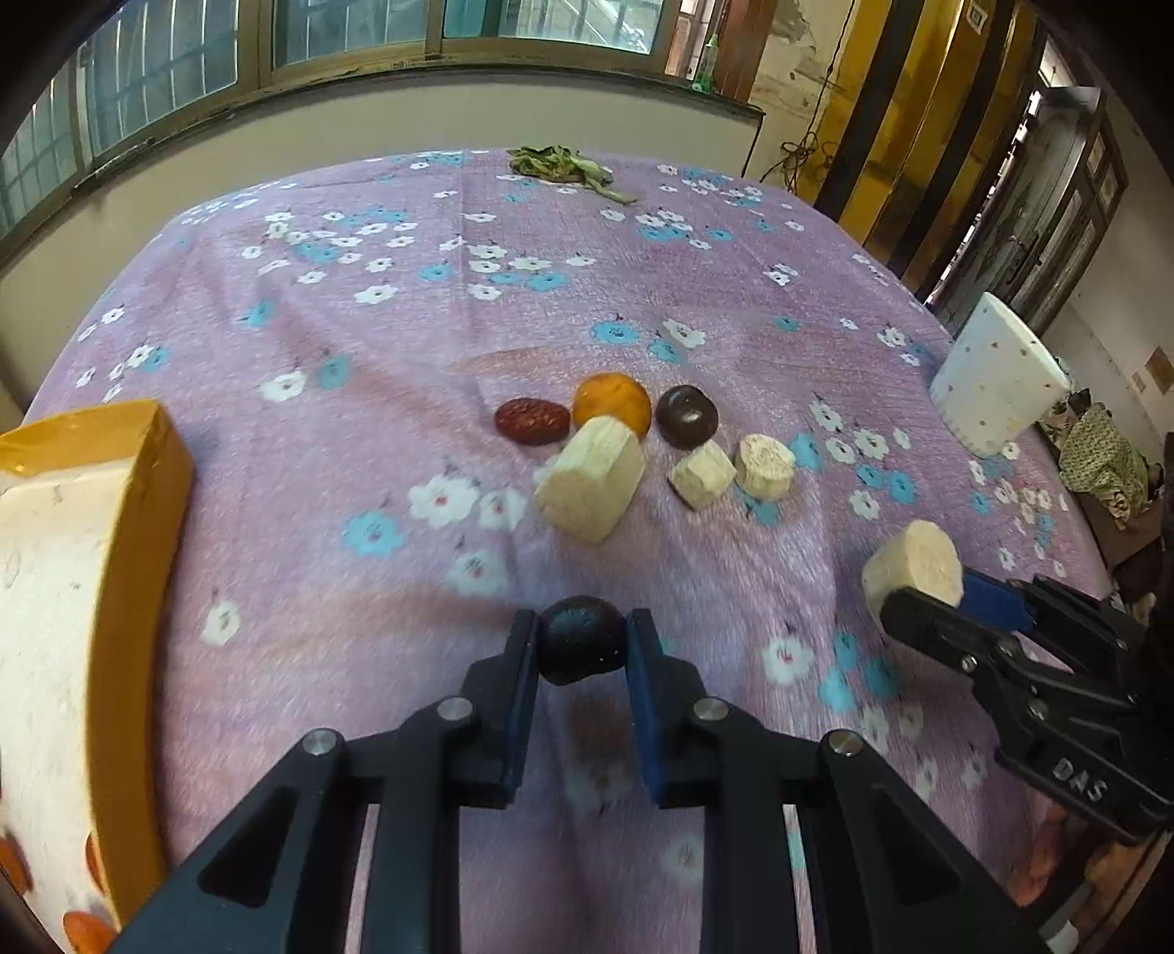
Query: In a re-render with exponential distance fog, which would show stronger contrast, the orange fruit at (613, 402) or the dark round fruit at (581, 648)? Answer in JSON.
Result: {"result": "the dark round fruit"}
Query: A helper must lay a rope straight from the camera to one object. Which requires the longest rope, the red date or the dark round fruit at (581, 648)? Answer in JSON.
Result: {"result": "the red date"}
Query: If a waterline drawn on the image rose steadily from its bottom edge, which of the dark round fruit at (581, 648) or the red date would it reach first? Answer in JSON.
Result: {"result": "the dark round fruit"}
